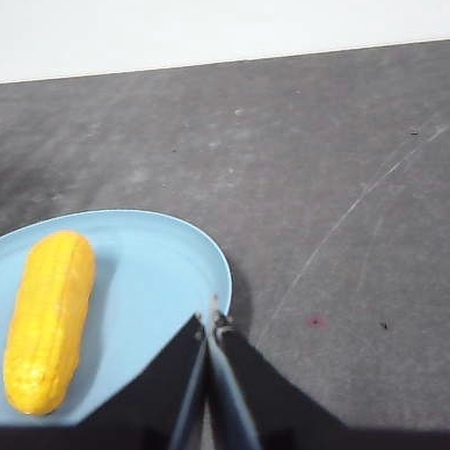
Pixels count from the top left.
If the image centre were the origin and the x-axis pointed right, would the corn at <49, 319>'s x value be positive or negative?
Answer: negative
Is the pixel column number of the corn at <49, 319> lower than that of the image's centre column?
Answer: yes
